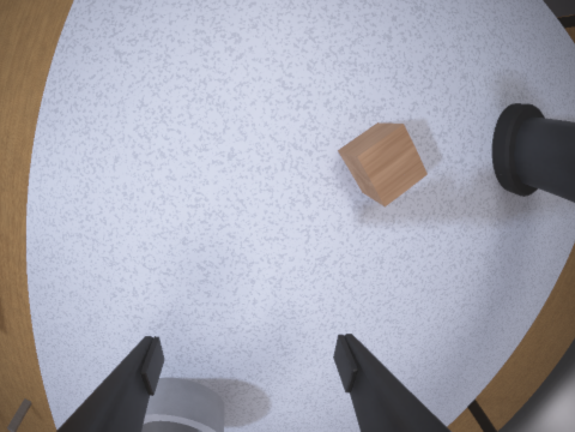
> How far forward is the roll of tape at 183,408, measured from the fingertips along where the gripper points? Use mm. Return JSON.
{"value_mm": 78}
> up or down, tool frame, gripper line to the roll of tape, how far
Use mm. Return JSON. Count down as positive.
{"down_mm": 155}
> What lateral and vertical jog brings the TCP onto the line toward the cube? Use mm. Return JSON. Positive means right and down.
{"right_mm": 82, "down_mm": -65}
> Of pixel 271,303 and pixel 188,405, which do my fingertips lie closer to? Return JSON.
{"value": "pixel 271,303"}
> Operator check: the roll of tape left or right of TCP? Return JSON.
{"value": "left"}
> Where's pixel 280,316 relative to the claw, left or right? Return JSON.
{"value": "right"}
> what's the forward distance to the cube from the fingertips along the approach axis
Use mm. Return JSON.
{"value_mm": 76}
